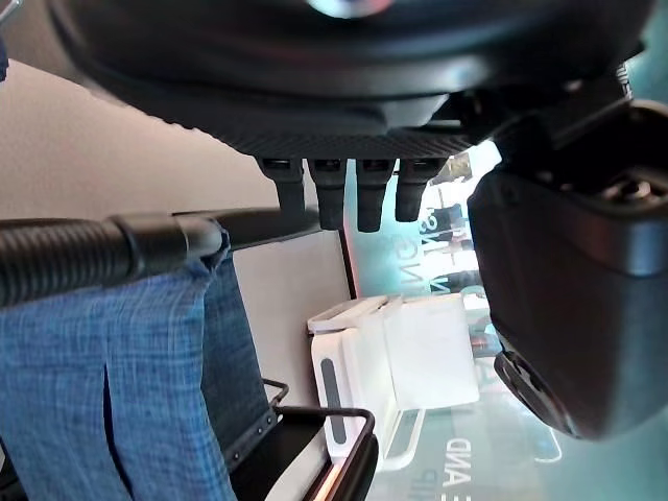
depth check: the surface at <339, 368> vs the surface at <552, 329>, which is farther The surface at <339, 368>
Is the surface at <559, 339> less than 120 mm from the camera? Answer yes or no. Yes
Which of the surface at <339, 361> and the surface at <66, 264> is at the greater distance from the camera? The surface at <339, 361>
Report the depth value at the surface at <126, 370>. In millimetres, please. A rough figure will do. 206 mm
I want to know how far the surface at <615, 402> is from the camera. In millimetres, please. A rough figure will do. 65 mm
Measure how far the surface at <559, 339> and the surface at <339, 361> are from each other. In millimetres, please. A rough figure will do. 1289 mm
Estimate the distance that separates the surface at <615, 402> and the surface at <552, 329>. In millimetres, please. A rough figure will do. 18 mm
